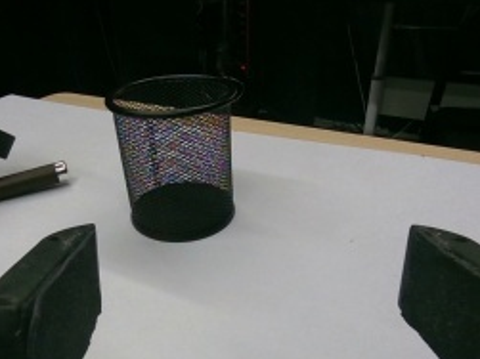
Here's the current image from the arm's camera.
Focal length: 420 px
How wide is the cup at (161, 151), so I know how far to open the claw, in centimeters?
Roughly 7.5cm.
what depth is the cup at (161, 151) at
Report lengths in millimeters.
Roughly 266mm.
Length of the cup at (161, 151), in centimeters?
Roughly 12.7cm.
